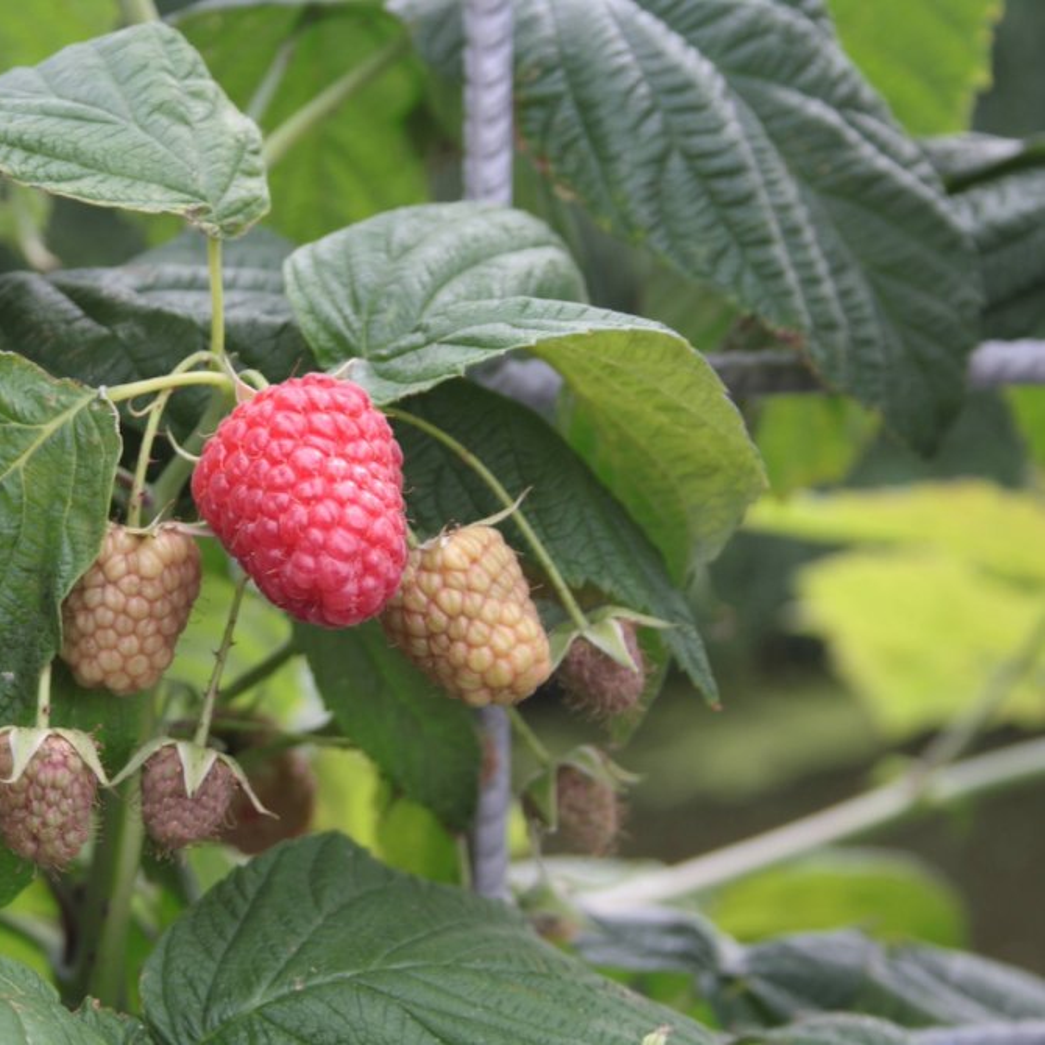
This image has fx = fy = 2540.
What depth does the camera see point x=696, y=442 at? 276 millimetres
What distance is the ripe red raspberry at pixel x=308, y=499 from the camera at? 238 millimetres
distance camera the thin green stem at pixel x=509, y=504 268 millimetres
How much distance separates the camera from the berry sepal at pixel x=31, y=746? 245 millimetres
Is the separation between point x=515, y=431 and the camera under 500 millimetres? yep
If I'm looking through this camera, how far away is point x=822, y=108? 324 millimetres
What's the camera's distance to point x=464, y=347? 256 millimetres
